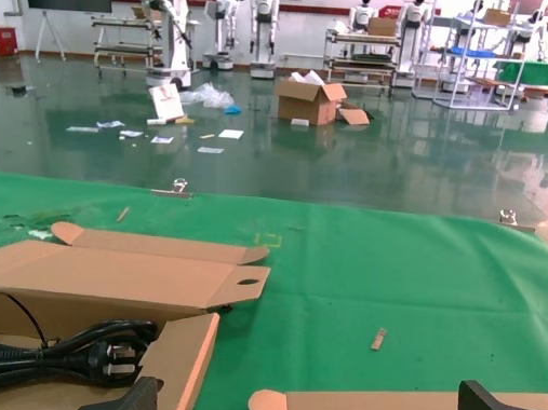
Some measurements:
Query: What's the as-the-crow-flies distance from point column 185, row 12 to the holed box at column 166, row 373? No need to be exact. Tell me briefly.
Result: Roughly 5.2 m in a straight line.
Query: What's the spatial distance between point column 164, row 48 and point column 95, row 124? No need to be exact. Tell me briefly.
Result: Looks like 1.6 m.
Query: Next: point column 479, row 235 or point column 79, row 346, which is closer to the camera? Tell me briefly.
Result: Point column 79, row 346, I think.
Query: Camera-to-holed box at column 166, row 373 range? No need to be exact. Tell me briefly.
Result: It's about 0.3 m away.
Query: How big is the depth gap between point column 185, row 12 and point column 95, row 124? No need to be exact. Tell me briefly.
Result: Depth difference is 1.1 m.
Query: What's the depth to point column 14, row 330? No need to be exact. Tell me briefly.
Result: 0.4 m, roughly.
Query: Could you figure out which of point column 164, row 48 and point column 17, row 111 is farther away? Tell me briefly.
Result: Point column 164, row 48 lies farther out.
